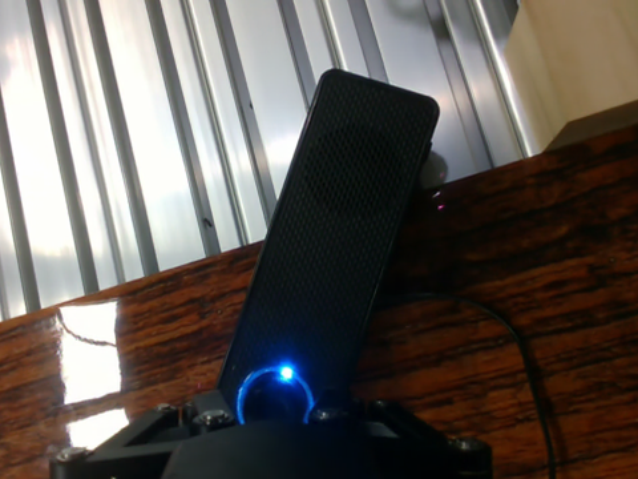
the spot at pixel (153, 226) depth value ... 0.359 meters
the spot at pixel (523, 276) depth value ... 0.321 meters
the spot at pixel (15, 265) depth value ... 0.369 meters
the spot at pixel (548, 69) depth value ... 0.275 meters
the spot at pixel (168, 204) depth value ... 0.359 meters
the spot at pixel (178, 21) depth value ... 0.370 meters
